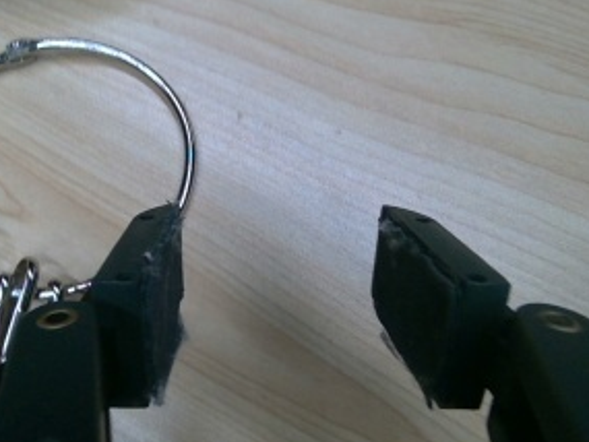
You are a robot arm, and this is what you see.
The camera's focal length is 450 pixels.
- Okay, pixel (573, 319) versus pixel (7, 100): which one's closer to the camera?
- pixel (573, 319)
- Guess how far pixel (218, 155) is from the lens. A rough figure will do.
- 0.14 m
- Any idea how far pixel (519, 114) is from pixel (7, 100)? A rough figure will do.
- 0.17 m
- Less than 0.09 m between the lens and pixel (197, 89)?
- no
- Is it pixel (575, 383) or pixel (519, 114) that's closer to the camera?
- pixel (575, 383)
